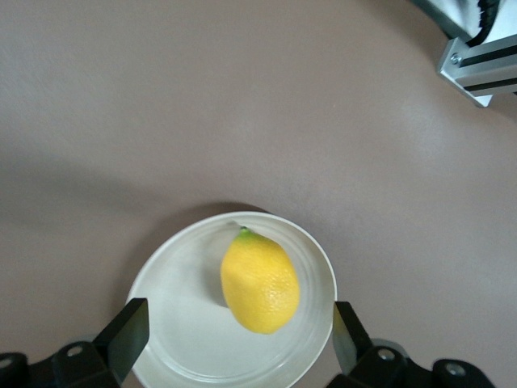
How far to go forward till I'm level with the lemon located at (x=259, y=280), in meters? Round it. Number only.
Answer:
0.08
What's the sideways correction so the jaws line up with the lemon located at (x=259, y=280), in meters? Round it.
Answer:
right: 0.01
